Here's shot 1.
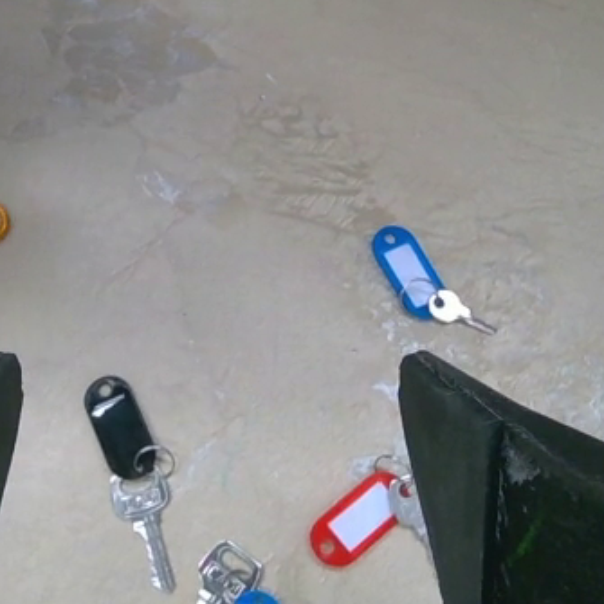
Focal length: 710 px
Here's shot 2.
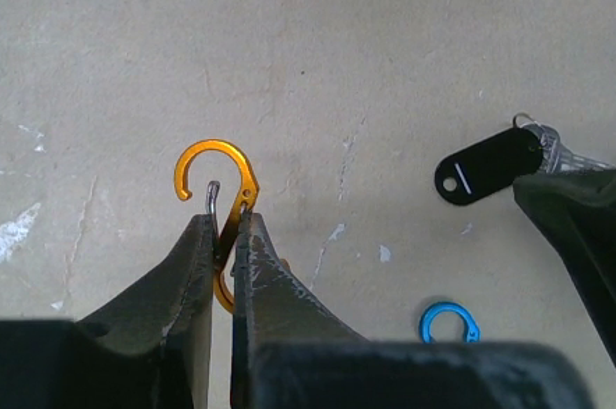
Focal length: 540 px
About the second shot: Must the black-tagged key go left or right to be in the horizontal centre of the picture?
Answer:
Left.
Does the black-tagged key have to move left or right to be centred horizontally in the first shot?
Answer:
Right.
